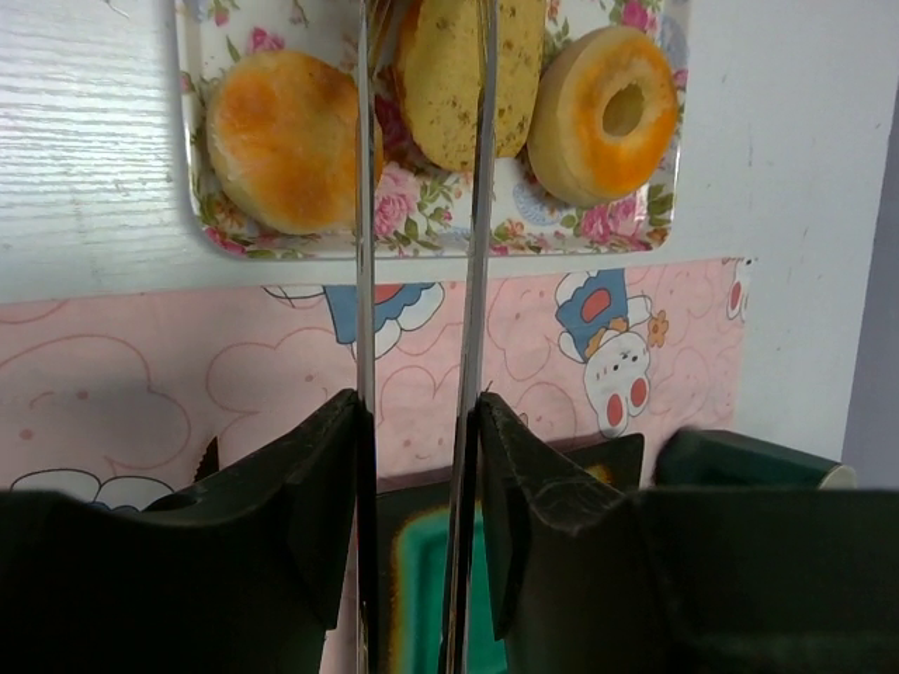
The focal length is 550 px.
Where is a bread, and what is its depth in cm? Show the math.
Position in the image: (283, 118)
Endpoints: (282, 51), (282, 230)
Apparent span = 230 - 51 = 179 px
True span: about 6.3 cm
Distance from the camera = focal length * true span / apparent span = 550 * 6.3 / 179 = 19.4 cm
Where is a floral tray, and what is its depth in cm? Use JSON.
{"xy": [423, 218], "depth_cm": 27.1}
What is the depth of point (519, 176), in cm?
29.9
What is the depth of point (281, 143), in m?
0.192
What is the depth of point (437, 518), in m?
0.293
